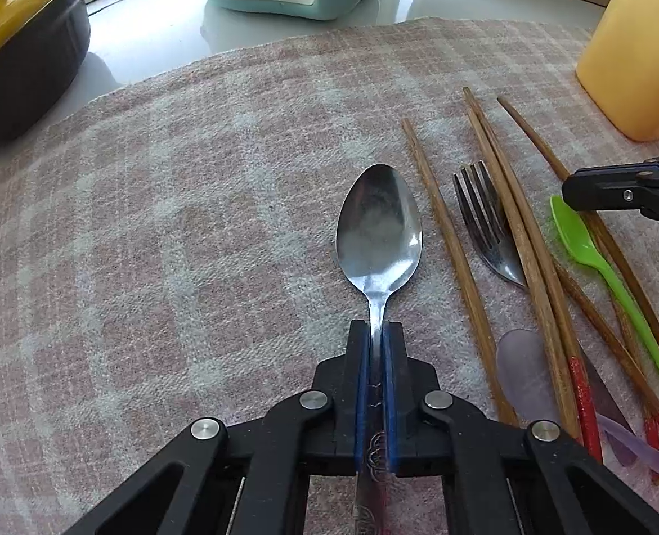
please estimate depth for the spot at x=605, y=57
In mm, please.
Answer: That's 162 mm.
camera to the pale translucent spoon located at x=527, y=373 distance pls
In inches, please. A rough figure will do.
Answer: 5 in, roughly.
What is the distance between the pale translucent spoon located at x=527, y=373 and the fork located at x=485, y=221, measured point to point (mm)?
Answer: That's roughly 71 mm.
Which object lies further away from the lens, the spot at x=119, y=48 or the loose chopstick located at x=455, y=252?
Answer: The more distant is the spot at x=119, y=48.
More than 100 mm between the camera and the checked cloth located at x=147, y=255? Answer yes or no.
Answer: yes
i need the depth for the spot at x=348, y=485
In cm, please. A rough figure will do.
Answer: 11 cm, roughly.
